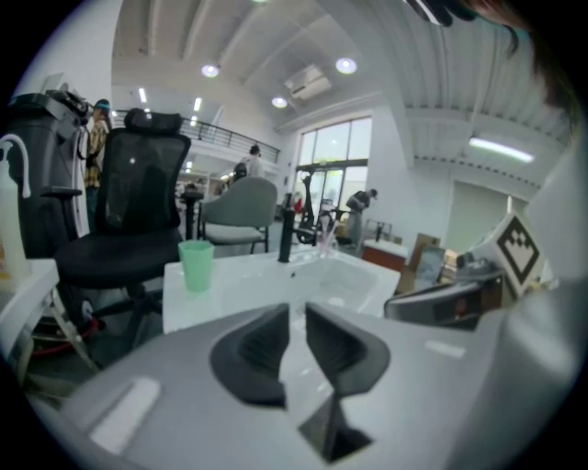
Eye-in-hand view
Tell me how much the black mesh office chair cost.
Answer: I can't tell the chair's price from the photo.
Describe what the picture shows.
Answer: A fisheye view past a gripper's black jaws shows a white sink with a green cup on its edge, with office chairs and a few people in a bright, high-ceilinged room behind it.
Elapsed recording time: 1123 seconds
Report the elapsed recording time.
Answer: The elapsed recording time is 1123 seconds.
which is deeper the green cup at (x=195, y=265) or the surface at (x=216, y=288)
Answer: surface at (x=216, y=288)
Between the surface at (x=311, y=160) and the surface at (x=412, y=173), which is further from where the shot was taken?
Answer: surface at (x=311, y=160)
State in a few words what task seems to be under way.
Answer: Possibly handling items at a sink
